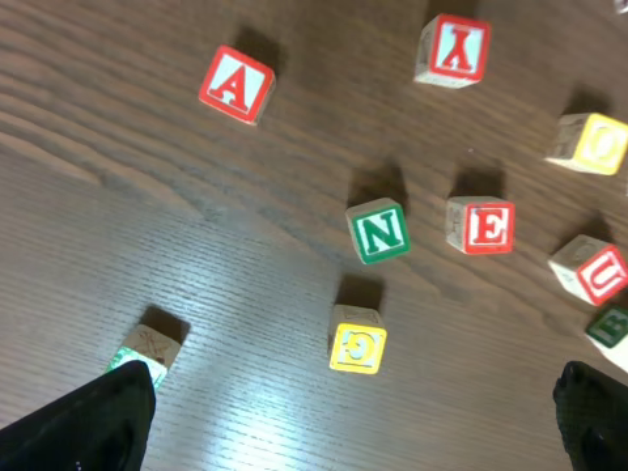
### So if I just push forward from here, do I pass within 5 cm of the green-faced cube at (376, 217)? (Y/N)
Y

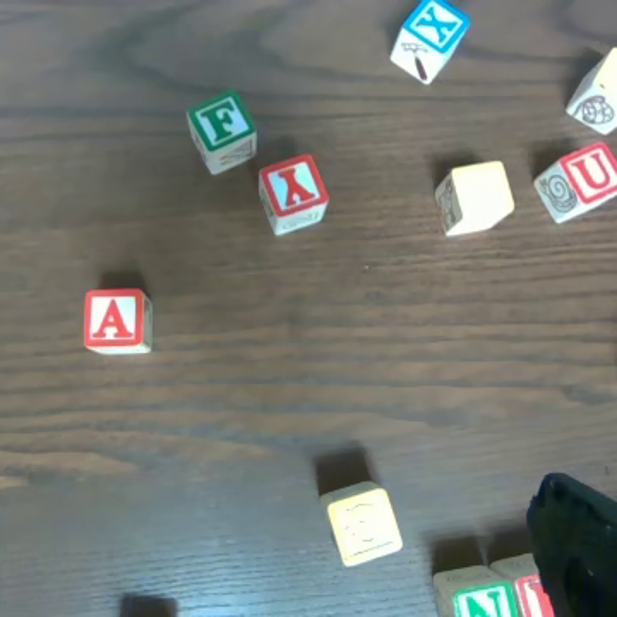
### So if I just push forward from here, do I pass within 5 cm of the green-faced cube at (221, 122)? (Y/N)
Y

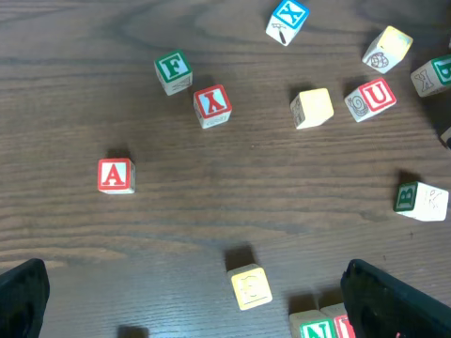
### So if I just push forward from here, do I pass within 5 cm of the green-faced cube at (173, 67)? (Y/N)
Y

